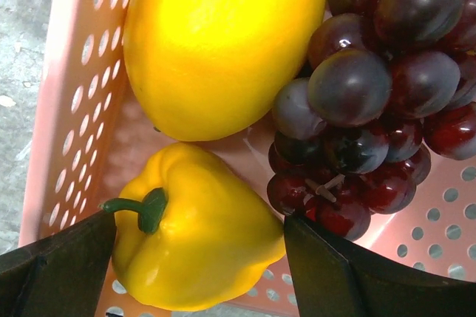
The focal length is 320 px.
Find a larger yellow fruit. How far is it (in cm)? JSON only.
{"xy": [216, 51], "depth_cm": 9.7}
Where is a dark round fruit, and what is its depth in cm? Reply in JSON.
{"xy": [350, 79], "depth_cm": 7.7}
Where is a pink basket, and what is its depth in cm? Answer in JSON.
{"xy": [446, 236], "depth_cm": 17.9}
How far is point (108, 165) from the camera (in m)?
0.18
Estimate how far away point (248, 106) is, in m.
0.11
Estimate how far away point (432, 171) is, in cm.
19.7
